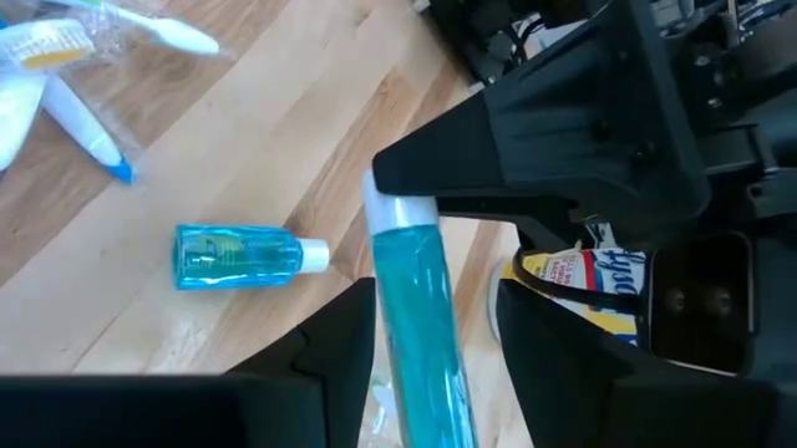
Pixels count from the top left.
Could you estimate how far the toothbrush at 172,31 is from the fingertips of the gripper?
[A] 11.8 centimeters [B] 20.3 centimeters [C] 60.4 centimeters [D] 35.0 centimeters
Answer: B
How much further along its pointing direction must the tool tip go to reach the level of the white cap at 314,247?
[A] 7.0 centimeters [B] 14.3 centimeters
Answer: B
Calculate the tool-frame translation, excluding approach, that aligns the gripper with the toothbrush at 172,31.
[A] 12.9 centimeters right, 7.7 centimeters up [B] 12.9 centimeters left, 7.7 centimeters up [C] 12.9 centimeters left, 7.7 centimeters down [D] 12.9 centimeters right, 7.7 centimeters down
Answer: B
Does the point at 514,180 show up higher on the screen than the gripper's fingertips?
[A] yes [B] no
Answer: A
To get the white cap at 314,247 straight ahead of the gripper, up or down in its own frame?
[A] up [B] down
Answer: B
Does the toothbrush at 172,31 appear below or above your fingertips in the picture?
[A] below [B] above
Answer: B
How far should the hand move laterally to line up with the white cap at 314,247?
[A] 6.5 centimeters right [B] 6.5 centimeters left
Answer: B
